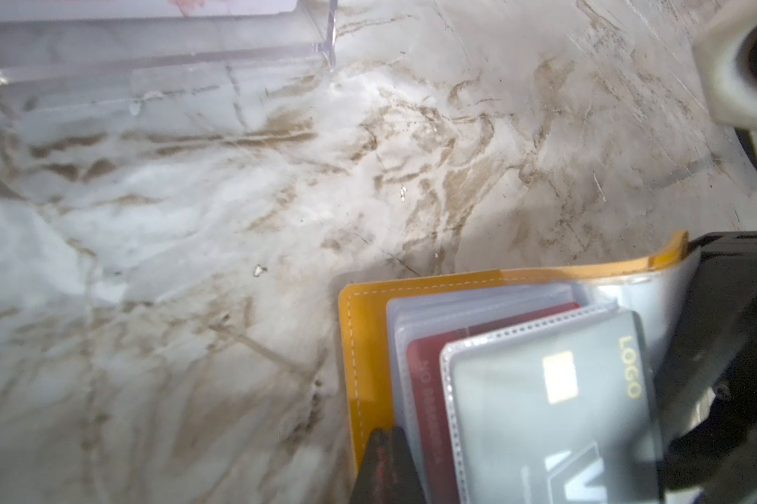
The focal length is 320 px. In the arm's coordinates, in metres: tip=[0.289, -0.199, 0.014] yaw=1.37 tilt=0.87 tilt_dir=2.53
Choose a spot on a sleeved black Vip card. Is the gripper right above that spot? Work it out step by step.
Sleeved black Vip card: pixel (549, 412)
Spot straight below the gripper: (373, 448)
Gap right in the picture: about 0.027 m
Gap up in the picture: about 0.012 m
Picture right, in the arm's axes = (cos(yaw), sin(yaw)) = (cos(1.37), sin(1.37)) = (0.199, 0.980)
Picture up, in the arm's axes = (-sin(yaw), cos(yaw)) = (-0.980, 0.199)
Move = gap right * picture right + gap up * picture up = 0.027 * (0.199, 0.980) + 0.012 * (-0.980, 0.199) = (-0.006, 0.029) m
Goal = tip + move = (0.289, -0.199) + (-0.006, 0.029) = (0.283, -0.170) m
Length of the move = sqrt((-0.006)^2 + 0.029^2) = 0.030 m
Lined up (within 0.02 m)? 0.030 >= 0.02, so no
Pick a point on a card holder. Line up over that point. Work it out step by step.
Card holder: pixel (365, 344)
Spot straight below the gripper: (373, 448)
Gap right in the picture: about -0.007 m
Gap up in the picture: about 0.028 m
Picture right, in the arm's axes = (cos(yaw), sin(yaw)) = (cos(1.37), sin(1.37)) = (0.199, 0.980)
Picture up, in the arm's axes = (-sin(yaw), cos(yaw)) = (-0.980, 0.199)
Move = gap right * picture right + gap up * picture up = -0.007 * (0.199, 0.980) + 0.028 * (-0.980, 0.199) = (-0.029, -0.001) m
Goal = tip + move = (0.289, -0.199) + (-0.029, -0.001) = (0.260, -0.200) m
Length of the move = sqrt((-0.029)^2 + (-0.001)^2) = 0.029 m
Lined up already (within 0.02 m)? 0.029 >= 0.02, so no
